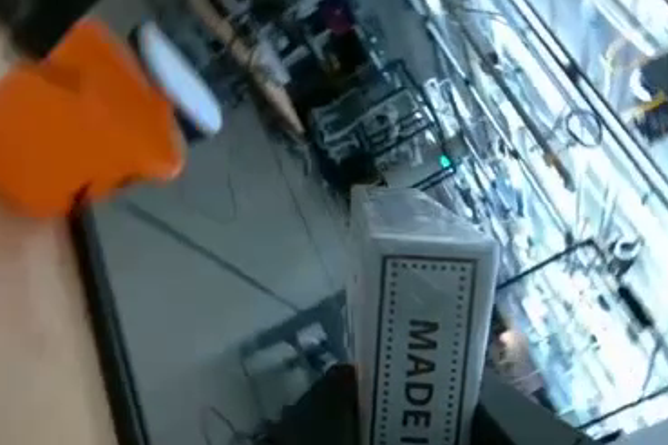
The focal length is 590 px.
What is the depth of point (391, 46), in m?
4.934
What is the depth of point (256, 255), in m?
3.902
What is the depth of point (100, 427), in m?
0.483
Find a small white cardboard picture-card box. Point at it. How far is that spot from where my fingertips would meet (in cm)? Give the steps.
Where the fingertips would meet: pixel (399, 384), depth: about 10.9 cm
Small white cardboard picture-card box: pixel (419, 378), depth: about 8.3 cm
Ahead = object depth - fingertip depth = 8.3 - 10.9 = -2.6 cm
Right of the fingertips: about 0.0 cm
Down from the fingertips: about -0.5 cm
Distance = sqrt(ahead^2 + right^2 + down^2) = sqrt((-2.6)^2 + 0.0^2 + (-0.5)^2) = 2.6 cm
